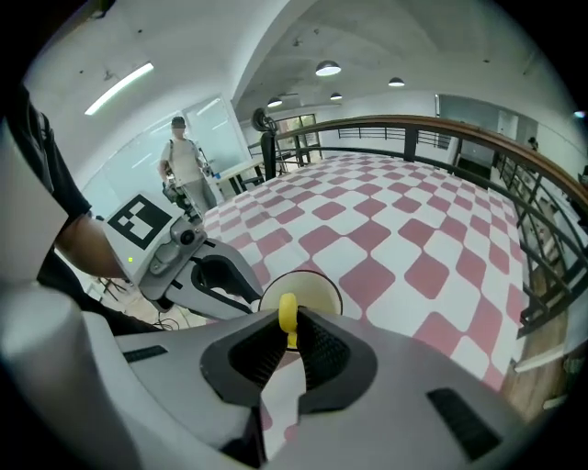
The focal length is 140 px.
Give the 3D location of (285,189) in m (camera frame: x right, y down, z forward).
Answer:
(-0.043, -0.204, 0.560)

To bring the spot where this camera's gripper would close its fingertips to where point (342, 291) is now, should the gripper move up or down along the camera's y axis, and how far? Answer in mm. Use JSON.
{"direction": "down", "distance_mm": 32}

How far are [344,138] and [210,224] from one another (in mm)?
6818

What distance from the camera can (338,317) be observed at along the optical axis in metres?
0.088

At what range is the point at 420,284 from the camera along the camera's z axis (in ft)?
0.561

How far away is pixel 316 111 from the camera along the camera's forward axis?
4580 mm

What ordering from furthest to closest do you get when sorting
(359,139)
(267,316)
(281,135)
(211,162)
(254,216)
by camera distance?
(359,139) → (211,162) → (281,135) → (254,216) → (267,316)

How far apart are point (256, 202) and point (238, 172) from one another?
1.134m

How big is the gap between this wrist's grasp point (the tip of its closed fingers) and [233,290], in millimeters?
107

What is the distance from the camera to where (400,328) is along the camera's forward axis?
0.140 meters

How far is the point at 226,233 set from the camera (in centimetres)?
41.7

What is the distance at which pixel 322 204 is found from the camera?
405mm

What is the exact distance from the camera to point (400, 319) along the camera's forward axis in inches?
5.81

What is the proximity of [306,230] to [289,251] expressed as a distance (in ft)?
0.238

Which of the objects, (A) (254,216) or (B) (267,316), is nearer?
(B) (267,316)

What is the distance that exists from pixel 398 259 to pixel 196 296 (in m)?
0.305

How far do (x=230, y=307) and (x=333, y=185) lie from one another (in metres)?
0.491

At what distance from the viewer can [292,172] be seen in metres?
0.735

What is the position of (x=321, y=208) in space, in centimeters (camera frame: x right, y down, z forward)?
(7.3, -8.4, 38.7)

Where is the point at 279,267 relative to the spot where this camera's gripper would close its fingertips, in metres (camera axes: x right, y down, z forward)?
(-0.025, 0.006, 0.164)

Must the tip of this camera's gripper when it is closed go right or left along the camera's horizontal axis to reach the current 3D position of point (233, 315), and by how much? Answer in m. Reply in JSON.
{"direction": "left", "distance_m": 0.056}

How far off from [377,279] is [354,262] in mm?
50

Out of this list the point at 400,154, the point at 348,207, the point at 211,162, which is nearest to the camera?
the point at 348,207

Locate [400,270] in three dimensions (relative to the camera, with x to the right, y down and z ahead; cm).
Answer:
(17.9, 5.5, 20.0)

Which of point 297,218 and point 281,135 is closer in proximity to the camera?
point 297,218

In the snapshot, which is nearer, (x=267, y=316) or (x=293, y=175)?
(x=267, y=316)

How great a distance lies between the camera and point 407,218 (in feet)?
0.914
